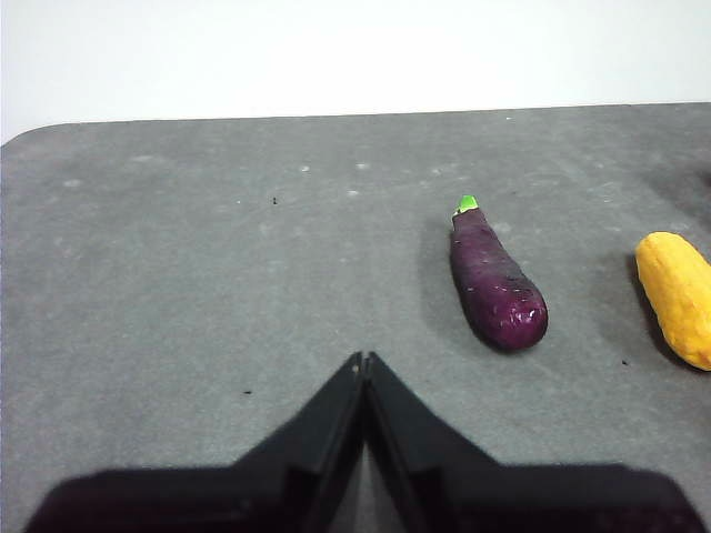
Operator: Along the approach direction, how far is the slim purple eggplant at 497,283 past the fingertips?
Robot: Approximately 16.7 cm.
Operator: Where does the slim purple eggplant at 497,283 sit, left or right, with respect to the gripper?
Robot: Right.
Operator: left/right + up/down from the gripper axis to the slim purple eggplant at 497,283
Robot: Right 8.0 cm; down 4.4 cm.
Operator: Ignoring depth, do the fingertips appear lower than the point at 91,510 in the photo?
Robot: No.
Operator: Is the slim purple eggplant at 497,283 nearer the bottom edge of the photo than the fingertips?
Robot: No.
